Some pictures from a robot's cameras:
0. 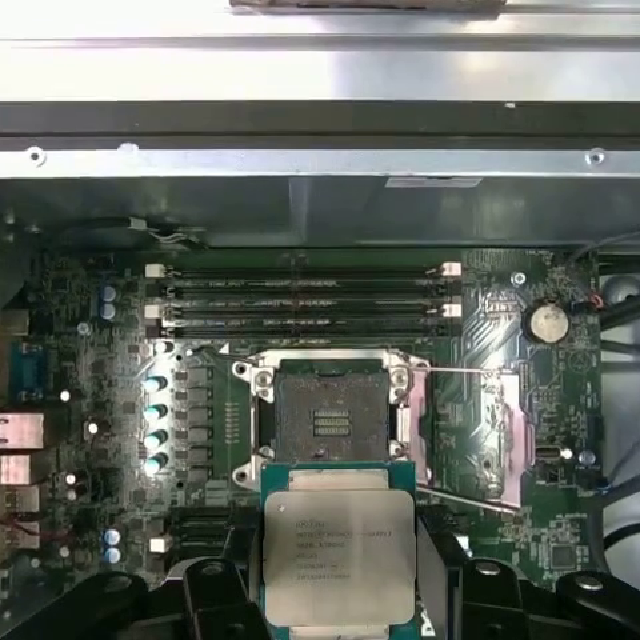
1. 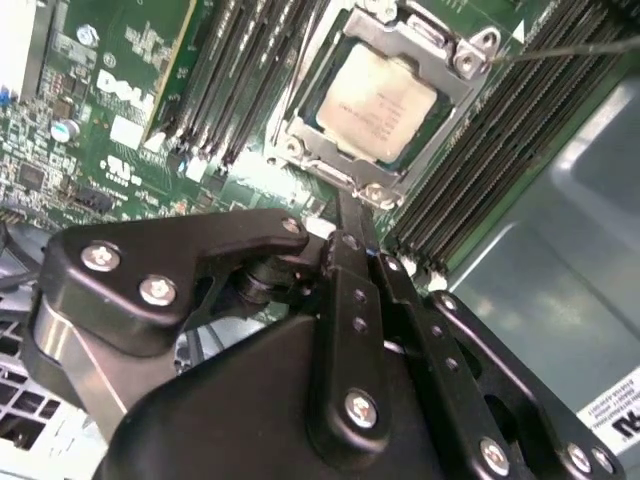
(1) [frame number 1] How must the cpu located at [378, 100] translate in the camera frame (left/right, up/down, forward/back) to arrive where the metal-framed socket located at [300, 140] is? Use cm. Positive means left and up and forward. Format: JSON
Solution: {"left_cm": 3.5, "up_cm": -1.5, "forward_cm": 1.2}
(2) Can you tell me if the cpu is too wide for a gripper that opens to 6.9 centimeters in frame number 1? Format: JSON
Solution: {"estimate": false}
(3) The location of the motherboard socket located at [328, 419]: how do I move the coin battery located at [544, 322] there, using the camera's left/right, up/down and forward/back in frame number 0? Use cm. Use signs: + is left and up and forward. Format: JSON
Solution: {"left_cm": 11.2, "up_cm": -5.0, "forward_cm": 0.1}
